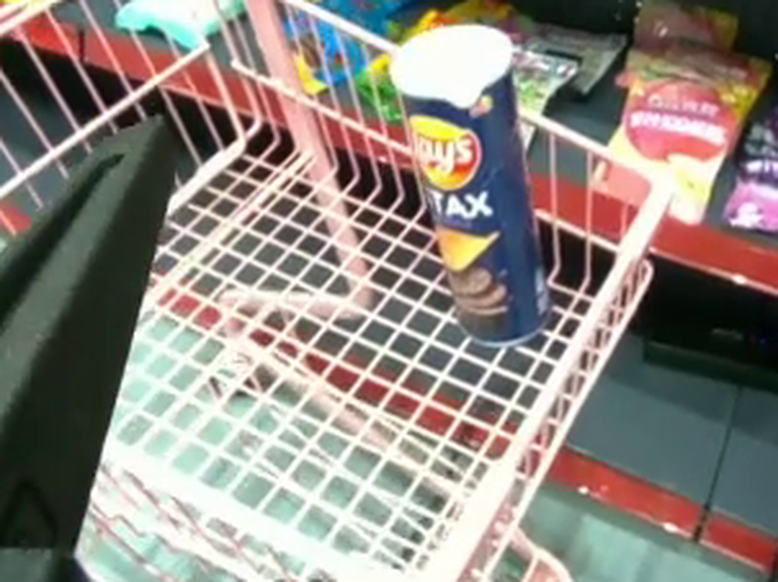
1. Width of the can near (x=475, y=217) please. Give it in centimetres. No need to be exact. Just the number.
6
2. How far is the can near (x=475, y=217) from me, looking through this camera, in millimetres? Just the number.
479
